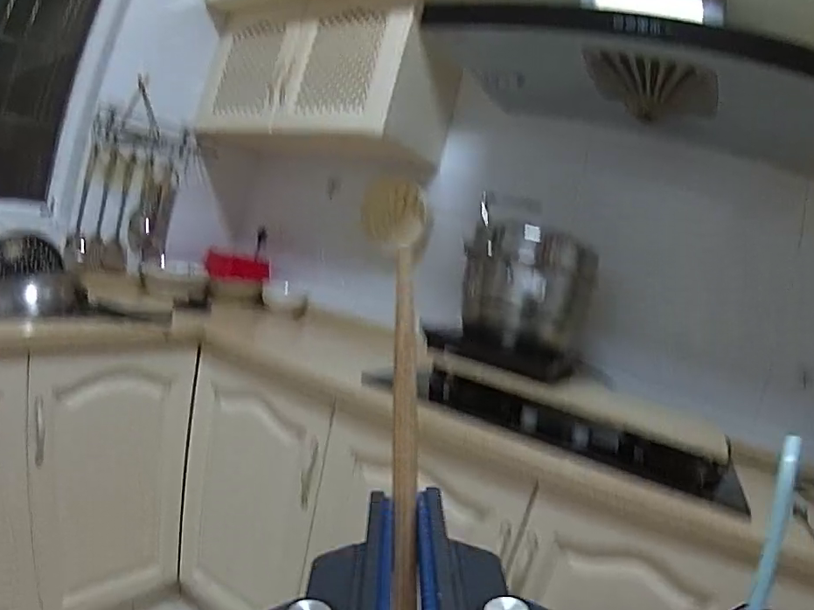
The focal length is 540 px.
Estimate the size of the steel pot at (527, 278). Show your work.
True size ≈ 26.8 cm
Edge pixels: (465, 275), (591, 295)
Size in pixels = sqrt((591 - 465)^2 + (295 - 275)^2) = 128 px
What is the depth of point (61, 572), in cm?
98.4
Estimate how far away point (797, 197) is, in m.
1.014
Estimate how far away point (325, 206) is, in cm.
169.7
